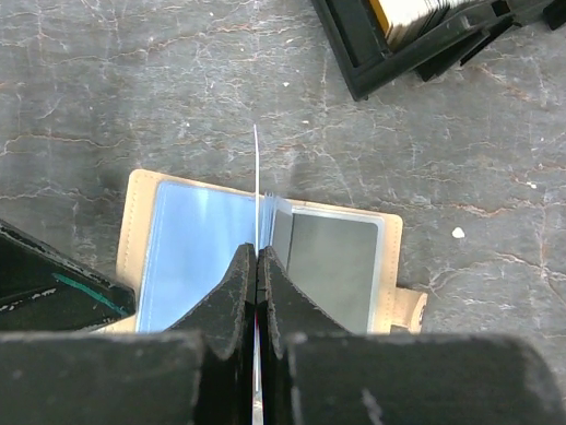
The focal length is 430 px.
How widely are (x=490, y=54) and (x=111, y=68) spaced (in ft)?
0.766

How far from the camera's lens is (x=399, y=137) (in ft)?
0.860

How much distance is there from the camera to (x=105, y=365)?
0.032 meters

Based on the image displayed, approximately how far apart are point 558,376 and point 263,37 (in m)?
0.268

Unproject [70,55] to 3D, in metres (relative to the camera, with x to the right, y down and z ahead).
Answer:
(-0.128, -0.095, 0.249)

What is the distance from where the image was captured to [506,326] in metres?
0.259

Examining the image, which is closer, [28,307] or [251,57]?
[28,307]

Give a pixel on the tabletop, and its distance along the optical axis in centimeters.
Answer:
(79, 74), 24.8 centimeters

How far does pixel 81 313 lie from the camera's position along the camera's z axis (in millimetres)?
183

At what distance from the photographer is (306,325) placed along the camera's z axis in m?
0.084

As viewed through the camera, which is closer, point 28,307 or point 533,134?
point 28,307

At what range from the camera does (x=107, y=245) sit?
243 millimetres

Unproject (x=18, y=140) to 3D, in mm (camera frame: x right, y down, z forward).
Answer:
(-156, -42, 243)

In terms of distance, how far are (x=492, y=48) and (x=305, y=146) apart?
0.135 metres

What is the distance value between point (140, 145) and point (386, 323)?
0.178 meters

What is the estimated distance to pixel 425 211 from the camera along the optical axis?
0.260 m

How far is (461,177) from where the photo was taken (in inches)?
10.37
